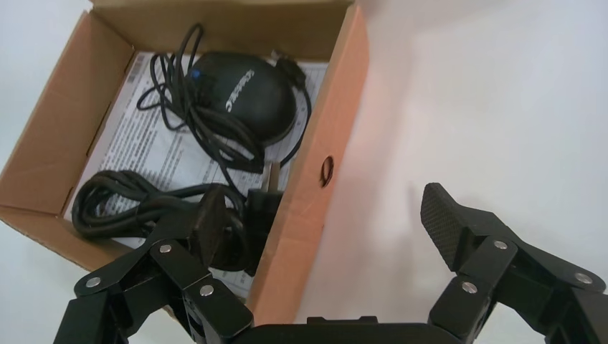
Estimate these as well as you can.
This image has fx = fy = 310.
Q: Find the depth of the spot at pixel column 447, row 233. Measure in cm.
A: Depth: 12.4 cm.
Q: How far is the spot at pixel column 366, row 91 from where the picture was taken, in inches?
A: 8.5 in.
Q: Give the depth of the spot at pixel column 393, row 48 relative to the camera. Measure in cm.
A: Estimated at 21.7 cm.
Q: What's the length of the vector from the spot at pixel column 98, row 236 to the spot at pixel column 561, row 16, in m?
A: About 0.349 m.
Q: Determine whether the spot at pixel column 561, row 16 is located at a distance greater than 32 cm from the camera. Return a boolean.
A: false
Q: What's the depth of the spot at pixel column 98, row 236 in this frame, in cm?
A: About 24.2 cm.
